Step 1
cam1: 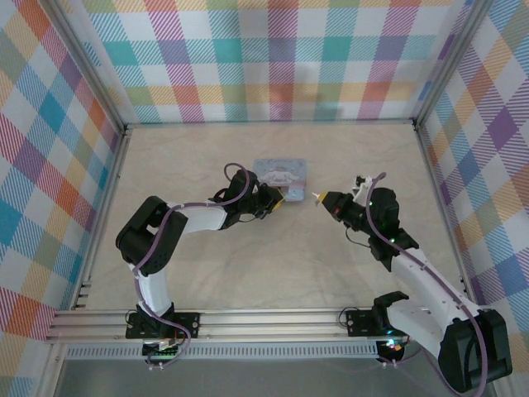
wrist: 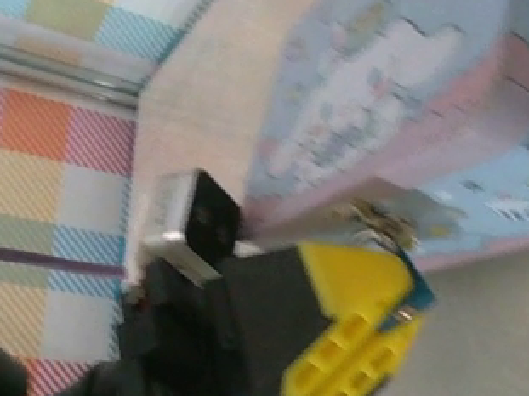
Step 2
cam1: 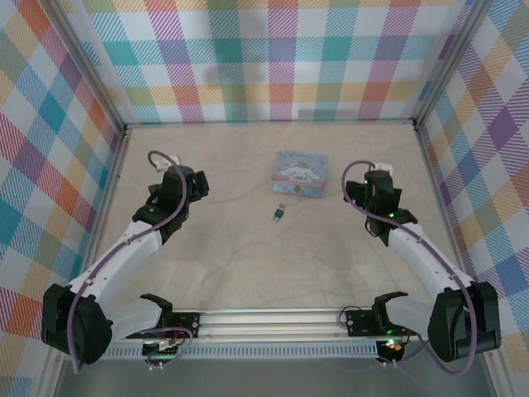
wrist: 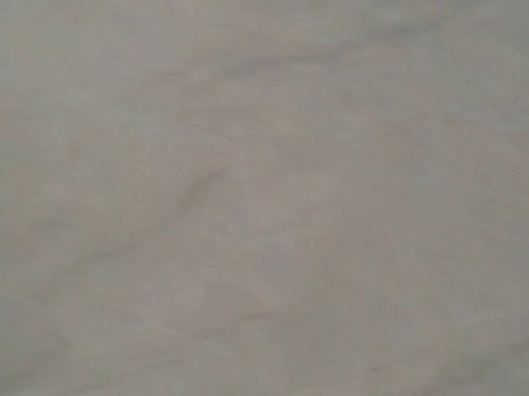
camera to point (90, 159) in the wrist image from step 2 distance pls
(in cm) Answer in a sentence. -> The depth is 29.6 cm.
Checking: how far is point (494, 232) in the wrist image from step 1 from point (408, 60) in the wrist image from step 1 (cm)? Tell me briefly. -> Best guess: 7.0 cm.
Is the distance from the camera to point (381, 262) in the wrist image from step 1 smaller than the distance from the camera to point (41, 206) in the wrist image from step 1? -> yes
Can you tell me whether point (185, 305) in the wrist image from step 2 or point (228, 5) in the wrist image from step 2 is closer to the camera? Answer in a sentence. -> Point (185, 305) in the wrist image from step 2 is closest.
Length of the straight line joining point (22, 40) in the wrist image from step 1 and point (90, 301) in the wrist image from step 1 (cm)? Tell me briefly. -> Looks like 34.7 cm.
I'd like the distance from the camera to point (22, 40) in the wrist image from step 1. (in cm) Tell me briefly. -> About 85.1 cm from the camera.
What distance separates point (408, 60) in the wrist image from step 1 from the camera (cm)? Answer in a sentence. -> It's roughly 23.9 cm from the lens.
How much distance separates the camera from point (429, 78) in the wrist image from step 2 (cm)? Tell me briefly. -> Estimated at 33.2 cm.
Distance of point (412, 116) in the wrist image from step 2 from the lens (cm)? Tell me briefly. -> About 31.9 cm.
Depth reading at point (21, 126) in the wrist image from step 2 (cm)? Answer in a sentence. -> That's 30.3 cm.
